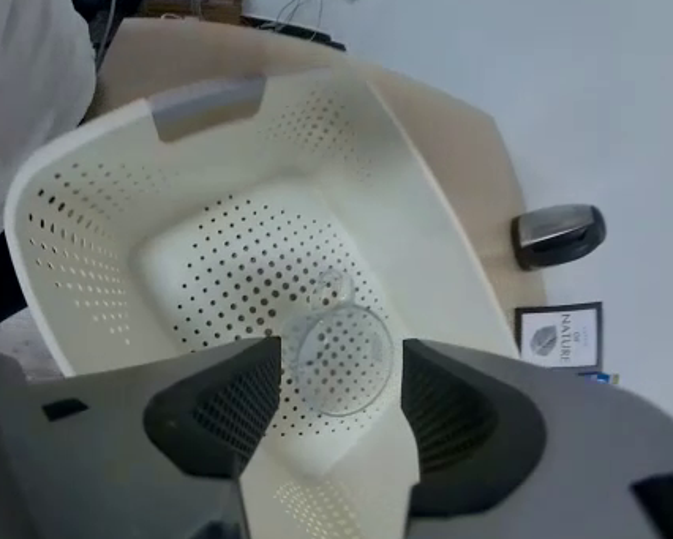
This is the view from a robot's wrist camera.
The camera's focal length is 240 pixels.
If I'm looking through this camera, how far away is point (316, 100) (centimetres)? About 16.6 cm.
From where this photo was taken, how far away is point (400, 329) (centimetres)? It's roughly 30.3 cm from the lens.
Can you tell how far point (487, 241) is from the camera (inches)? Roughly 17.9 in.
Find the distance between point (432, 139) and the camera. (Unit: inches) It's about 16.2 in away.
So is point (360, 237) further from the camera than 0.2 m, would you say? Yes.
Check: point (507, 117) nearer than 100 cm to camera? Yes.
